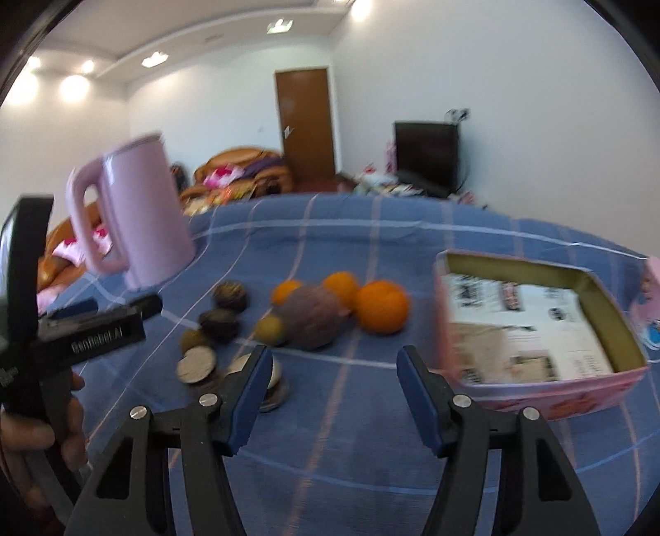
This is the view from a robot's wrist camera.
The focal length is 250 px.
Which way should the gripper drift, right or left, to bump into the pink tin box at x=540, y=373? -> right
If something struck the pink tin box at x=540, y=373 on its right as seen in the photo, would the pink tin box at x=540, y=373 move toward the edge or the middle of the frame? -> the middle
